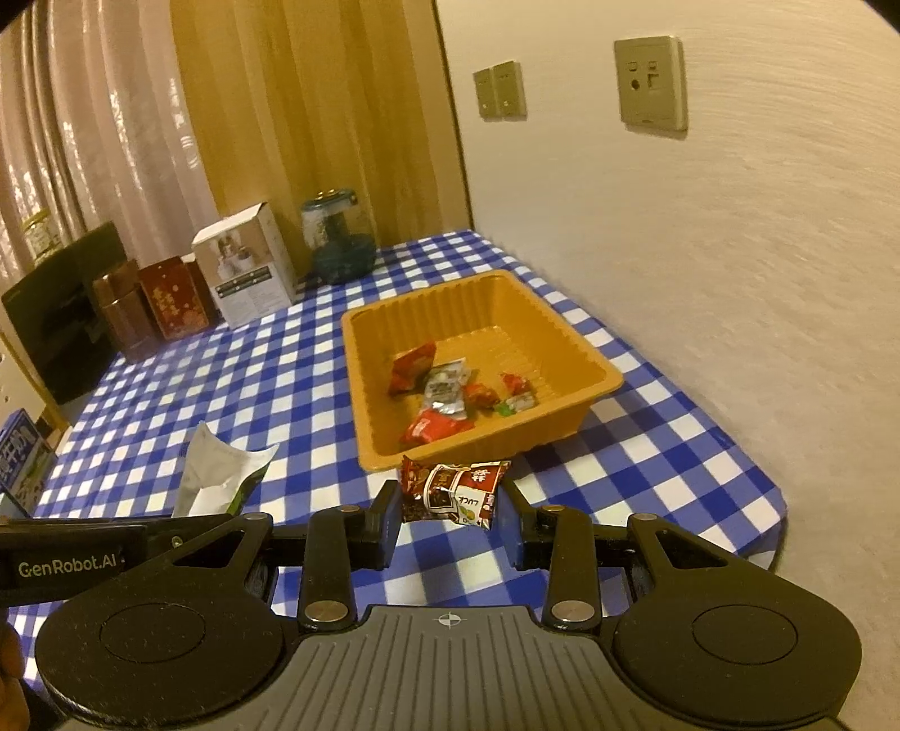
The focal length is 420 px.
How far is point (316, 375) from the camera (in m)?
0.523
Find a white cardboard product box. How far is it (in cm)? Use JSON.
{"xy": [245, 265], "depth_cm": 64.2}
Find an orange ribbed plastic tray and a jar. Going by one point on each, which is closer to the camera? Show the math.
Orange ribbed plastic tray: at (489, 321), depth ≈ 53.0 cm
Jar: at (338, 237), depth ≈ 68.7 cm
Depths: 53.0 < 68.7
Closer to the camera: orange ribbed plastic tray
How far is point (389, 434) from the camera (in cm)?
36.1
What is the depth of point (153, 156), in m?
1.138
